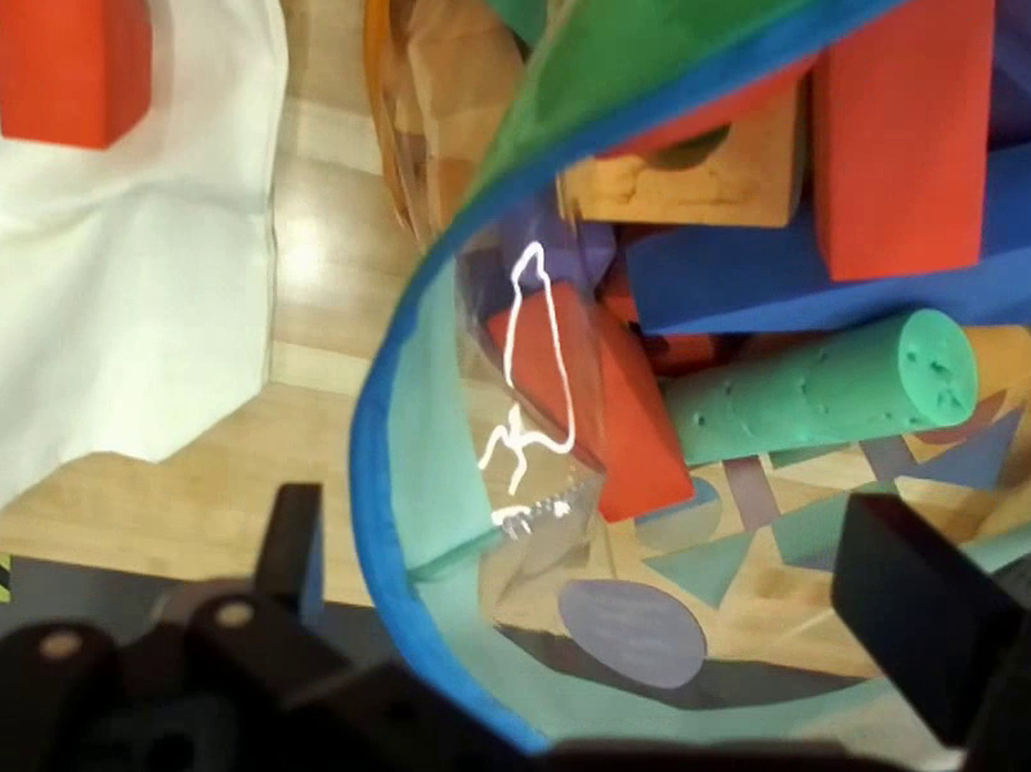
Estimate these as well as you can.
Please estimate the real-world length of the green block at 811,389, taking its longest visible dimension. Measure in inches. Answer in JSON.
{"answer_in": 4.2}
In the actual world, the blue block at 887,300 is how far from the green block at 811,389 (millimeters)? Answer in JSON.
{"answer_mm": 37}
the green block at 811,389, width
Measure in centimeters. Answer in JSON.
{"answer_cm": 3.7}
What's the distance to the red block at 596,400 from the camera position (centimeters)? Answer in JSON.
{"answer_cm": 34.6}
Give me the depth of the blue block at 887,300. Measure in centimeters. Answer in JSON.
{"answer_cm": 30.4}
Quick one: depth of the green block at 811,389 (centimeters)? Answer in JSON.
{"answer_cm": 32.0}
